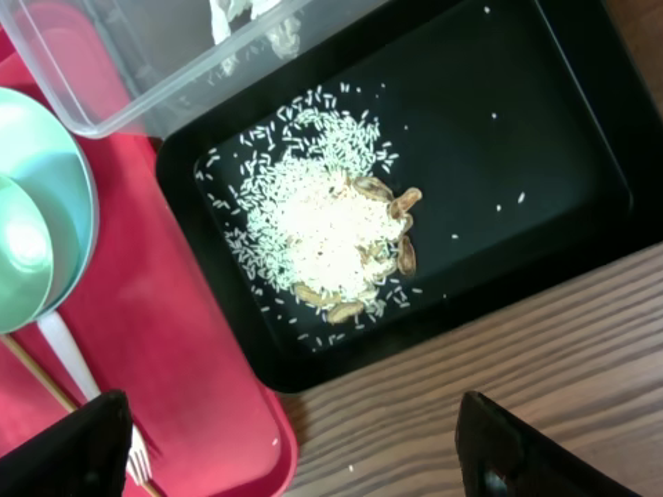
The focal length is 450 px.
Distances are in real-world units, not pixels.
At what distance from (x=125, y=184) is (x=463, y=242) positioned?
0.808 feet

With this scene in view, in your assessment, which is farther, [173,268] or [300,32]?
[173,268]

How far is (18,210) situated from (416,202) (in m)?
0.306

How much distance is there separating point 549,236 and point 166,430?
31.0 cm

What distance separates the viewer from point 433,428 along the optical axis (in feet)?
1.045

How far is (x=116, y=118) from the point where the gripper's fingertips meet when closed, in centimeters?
18.6

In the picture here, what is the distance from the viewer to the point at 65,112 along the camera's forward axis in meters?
0.218

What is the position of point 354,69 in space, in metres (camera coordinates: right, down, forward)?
(0.014, -0.118, 0.296)

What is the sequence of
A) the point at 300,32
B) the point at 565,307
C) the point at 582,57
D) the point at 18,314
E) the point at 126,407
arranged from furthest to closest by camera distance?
the point at 18,314, the point at 565,307, the point at 582,57, the point at 300,32, the point at 126,407

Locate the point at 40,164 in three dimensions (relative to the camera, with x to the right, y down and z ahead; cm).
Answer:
(-22.5, -6.5, 32.7)

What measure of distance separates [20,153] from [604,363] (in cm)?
44.4

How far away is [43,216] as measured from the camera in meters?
0.285

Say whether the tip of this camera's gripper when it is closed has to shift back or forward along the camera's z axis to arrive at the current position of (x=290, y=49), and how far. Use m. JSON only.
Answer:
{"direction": "forward", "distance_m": 0.156}

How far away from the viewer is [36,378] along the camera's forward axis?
354 mm

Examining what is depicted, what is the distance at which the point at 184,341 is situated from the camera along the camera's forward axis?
33.3 centimetres

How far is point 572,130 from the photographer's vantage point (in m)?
0.287

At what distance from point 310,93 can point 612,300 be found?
0.235 metres

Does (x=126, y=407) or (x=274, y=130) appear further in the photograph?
(x=274, y=130)

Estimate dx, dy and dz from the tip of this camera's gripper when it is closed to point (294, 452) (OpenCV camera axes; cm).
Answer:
(-1.8, 11.0, 22.1)

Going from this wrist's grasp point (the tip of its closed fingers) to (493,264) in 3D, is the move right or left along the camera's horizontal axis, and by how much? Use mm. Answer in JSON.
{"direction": "right", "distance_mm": 112}

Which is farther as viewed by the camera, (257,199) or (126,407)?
(257,199)

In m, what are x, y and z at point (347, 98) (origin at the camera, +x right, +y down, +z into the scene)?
(0.010, -0.099, 0.299)

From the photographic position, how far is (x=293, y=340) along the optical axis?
1.055 feet

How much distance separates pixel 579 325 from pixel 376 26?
226 mm

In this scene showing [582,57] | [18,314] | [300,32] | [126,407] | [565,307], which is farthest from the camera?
[18,314]

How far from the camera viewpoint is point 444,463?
0.320 m

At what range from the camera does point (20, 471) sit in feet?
0.187
